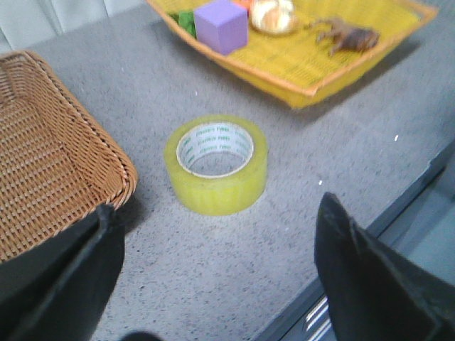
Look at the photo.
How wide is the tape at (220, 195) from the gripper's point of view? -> roughly 10.2 cm
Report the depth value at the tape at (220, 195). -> roughly 34.0 cm
